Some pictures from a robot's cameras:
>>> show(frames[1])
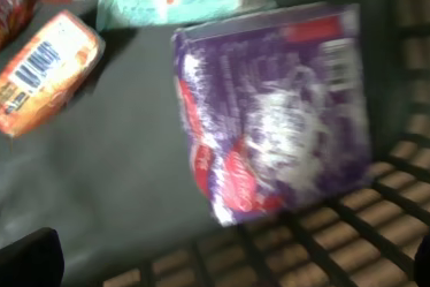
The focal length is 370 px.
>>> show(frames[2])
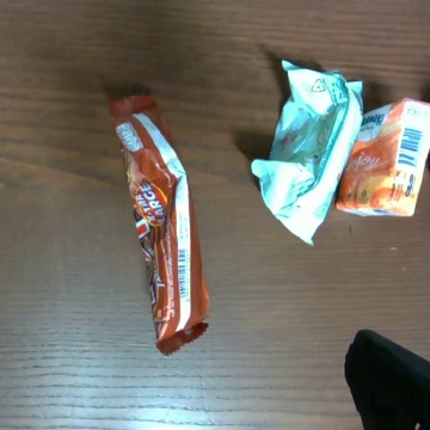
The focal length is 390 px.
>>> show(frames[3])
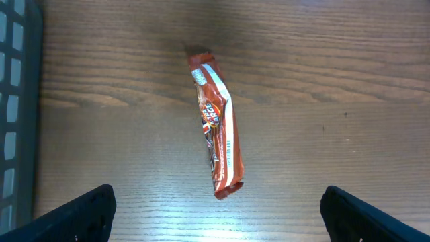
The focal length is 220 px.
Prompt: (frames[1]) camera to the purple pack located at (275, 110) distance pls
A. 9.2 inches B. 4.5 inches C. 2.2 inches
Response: A

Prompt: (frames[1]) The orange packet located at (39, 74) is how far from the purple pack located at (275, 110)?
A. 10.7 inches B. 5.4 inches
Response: B

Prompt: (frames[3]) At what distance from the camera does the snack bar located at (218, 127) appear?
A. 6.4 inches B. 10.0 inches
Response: B

